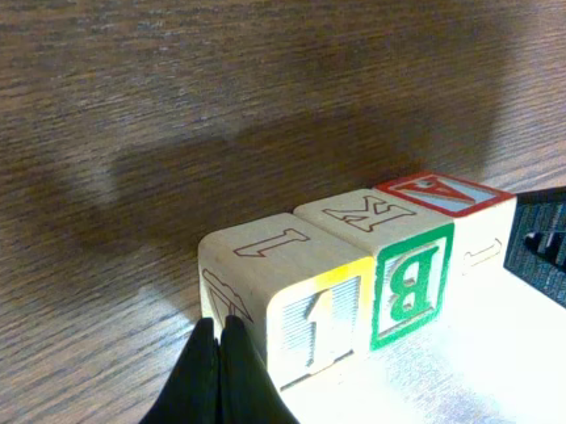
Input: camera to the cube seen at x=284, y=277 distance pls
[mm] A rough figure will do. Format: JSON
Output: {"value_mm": 89}
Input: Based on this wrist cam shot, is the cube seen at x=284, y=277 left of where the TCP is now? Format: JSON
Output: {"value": false}
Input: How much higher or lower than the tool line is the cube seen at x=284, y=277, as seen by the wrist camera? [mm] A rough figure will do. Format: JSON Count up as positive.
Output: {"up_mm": 16}
